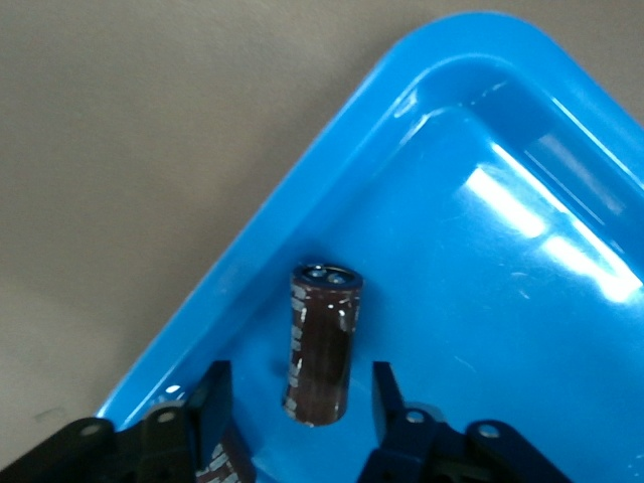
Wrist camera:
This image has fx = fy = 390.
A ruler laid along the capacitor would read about 6.4 cm.
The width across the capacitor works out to 2.3 cm.
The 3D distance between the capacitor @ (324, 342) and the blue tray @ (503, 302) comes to 8.0 cm.
